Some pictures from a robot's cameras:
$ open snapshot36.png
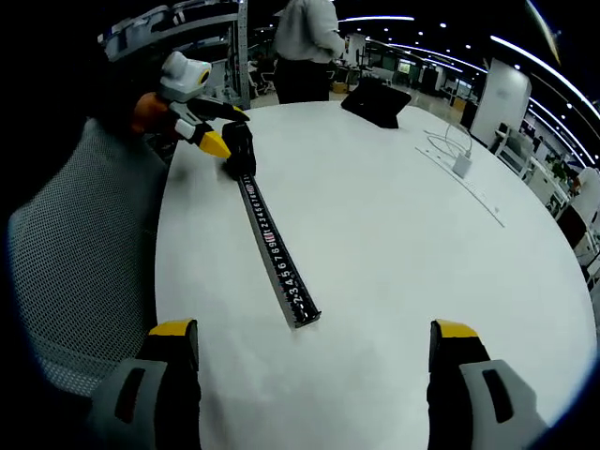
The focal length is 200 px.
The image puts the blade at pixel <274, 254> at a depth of 20.5 centimetres.
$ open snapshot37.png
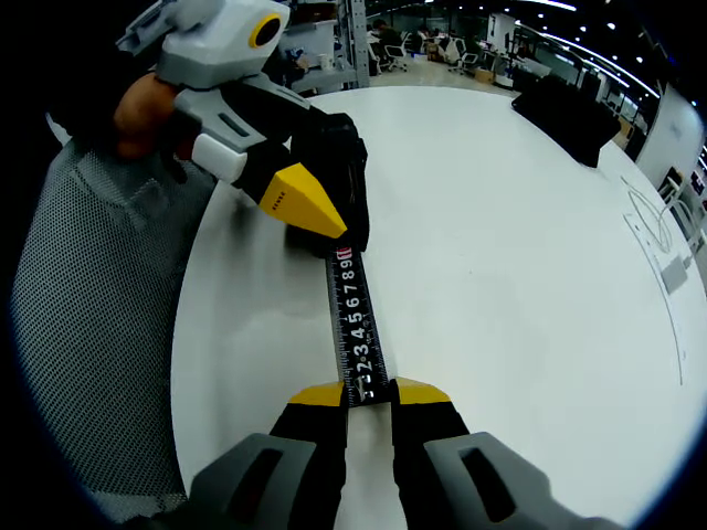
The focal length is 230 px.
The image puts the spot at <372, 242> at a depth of 17.6 centimetres.
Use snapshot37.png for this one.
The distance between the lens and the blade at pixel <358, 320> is 13.2 centimetres.
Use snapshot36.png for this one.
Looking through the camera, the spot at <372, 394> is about 12.5 centimetres away.
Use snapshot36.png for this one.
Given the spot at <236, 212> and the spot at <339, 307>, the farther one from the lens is the spot at <236, 212>.
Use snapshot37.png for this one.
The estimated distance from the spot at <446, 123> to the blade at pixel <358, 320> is 31.2 centimetres.
